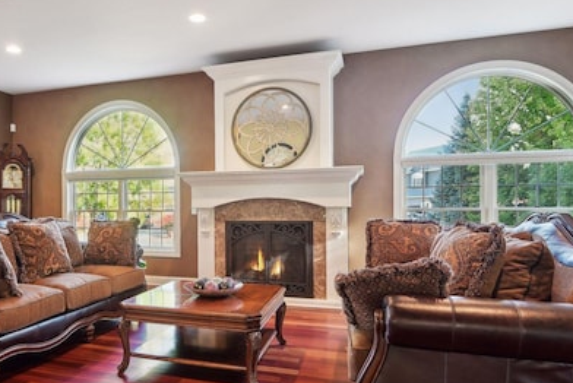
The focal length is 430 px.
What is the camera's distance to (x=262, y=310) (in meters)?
2.50

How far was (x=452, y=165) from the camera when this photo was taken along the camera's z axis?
4934mm

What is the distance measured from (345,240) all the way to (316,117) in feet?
4.43

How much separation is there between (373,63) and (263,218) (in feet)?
6.82

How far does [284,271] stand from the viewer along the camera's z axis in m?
4.82

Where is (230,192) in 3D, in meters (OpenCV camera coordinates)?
(-0.66, 0.01, 4.86)

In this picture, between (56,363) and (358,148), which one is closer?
(56,363)

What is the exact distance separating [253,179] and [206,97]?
4.32ft

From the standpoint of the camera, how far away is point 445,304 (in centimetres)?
174

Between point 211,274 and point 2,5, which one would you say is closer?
point 2,5

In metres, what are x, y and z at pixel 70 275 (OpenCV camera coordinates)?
(-1.73, 0.67, 3.21)

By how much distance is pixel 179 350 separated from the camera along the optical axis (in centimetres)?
265

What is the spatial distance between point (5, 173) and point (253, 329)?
490 centimetres

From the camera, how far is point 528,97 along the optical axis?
4.90 meters

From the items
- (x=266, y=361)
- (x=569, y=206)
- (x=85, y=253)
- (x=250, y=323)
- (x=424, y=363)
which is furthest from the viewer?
(x=569, y=206)

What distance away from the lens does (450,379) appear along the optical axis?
5.78 feet

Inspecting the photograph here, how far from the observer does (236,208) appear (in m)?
4.93

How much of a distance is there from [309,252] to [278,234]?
0.39 meters

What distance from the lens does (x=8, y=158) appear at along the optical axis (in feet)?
17.8

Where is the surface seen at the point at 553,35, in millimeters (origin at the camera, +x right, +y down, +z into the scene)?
(2534, -1502, 4783)

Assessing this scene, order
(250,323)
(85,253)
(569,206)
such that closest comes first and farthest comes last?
(250,323) → (85,253) → (569,206)

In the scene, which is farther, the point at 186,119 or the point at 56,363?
the point at 186,119

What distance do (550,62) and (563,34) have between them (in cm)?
28
